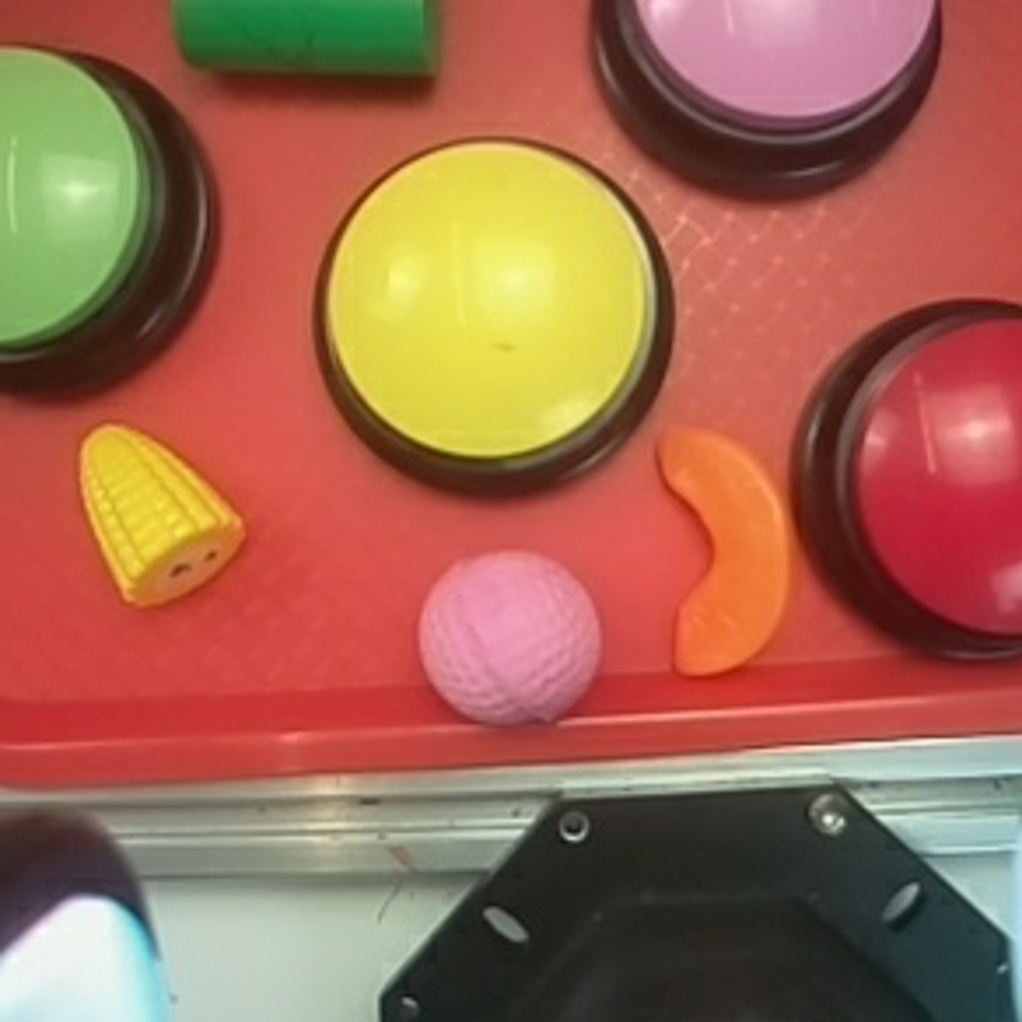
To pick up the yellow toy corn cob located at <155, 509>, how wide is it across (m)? 0.028 m.
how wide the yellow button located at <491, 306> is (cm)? 7.9 cm.
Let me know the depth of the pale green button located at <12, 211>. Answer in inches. 10.2 in.
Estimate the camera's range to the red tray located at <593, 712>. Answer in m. 0.276 m.
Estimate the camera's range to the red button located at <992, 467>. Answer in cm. 25.2 cm.
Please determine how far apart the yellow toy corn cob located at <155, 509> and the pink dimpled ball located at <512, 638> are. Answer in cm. 8.6 cm.
